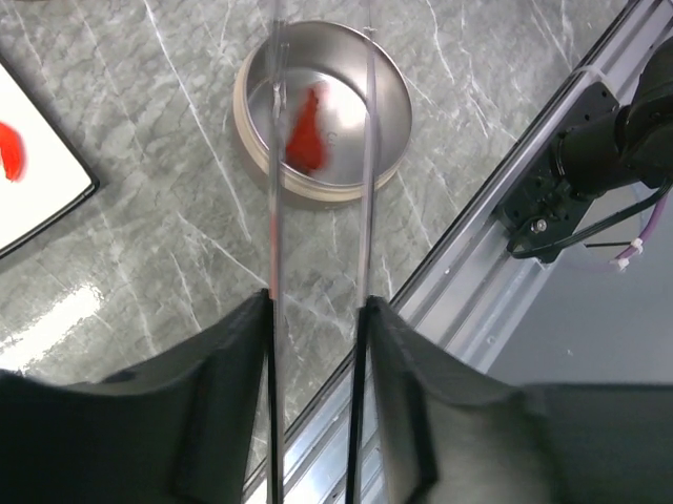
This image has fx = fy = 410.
[request] which one closer to camera, the aluminium rail located at <494, 282> or the spot at <168, 140>?
[reply] the spot at <168, 140>
[request] which one closer to camera, the spot at <345, 149> or the spot at <131, 169>?
[reply] the spot at <131, 169>
[request] which one closer to camera, the spot at <577, 179> or the spot at <219, 177>?
[reply] the spot at <219, 177>
[request] which one closer to camera, the spot at <311, 196> or the spot at <614, 62>?
[reply] the spot at <311, 196>
